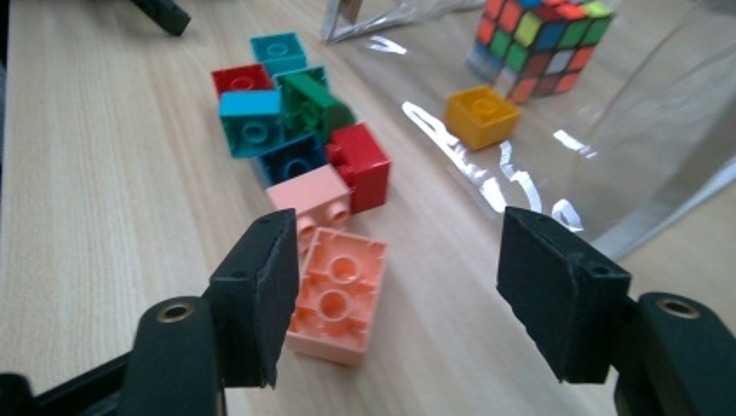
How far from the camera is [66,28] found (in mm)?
288

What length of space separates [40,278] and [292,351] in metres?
0.12

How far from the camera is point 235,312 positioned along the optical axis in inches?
2.70

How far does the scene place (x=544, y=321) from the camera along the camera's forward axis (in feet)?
0.27

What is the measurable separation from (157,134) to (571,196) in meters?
0.24

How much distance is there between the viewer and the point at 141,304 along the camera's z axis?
16.3cm

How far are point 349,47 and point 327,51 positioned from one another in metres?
0.02

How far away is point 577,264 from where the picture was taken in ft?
0.23

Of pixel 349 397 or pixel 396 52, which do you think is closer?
pixel 349 397

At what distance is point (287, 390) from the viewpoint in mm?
146

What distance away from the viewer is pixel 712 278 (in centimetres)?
18.7

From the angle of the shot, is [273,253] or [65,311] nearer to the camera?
[273,253]

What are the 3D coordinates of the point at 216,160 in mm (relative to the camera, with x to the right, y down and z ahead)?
(-86, -27, 215)

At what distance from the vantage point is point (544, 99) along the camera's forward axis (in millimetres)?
267

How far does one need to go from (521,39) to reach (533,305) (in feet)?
0.66

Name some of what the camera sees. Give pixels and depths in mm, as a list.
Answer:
- salmon brick (339,293): 146 mm
- yellow brick (481,113): 223 mm

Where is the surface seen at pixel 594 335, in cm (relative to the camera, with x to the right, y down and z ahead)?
(4.3, 2.4, 7.2)

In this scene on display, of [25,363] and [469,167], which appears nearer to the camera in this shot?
[25,363]
